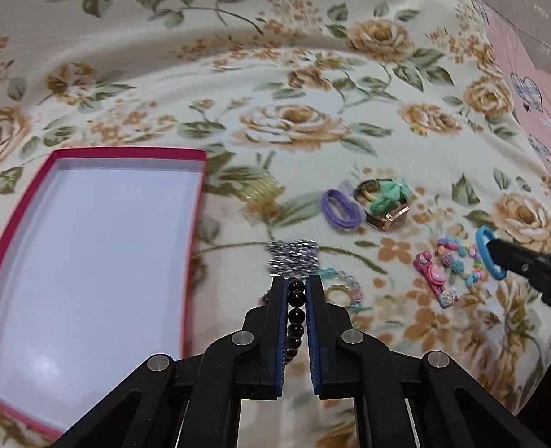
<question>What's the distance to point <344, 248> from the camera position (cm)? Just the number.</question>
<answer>25.3</answer>
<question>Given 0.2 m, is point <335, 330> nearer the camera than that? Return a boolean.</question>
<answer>true</answer>
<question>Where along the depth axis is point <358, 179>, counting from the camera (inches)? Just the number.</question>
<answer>12.3</answer>
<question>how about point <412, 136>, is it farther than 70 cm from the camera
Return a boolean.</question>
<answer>false</answer>
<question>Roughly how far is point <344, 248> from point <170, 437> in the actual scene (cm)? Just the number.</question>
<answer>22.3</answer>
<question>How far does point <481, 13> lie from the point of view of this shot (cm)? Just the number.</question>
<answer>57.0</answer>
